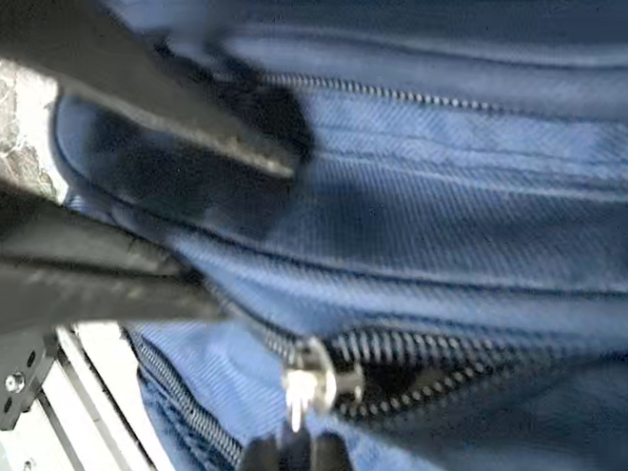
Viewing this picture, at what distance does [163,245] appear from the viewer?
0.15 m

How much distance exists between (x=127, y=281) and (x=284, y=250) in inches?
1.45

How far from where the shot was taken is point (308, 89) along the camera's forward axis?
0.13m

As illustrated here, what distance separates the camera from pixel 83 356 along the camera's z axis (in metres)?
0.43

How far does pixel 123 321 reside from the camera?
5.78 inches

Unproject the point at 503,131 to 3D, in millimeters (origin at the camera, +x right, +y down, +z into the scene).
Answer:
(33, -18, 112)

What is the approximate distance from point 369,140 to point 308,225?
0.82 inches

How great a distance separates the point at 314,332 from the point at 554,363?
4.4 cm

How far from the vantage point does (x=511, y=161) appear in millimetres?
113

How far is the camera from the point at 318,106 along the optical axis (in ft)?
0.43

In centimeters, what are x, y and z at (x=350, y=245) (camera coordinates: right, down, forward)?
(0.7, 0.1, 12.7)

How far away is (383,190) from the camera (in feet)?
0.42

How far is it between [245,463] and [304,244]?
0.05 m

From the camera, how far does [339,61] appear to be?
0.12m

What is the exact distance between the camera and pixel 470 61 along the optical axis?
0.11m

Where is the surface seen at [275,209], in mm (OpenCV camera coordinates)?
(-9, -6, 139)
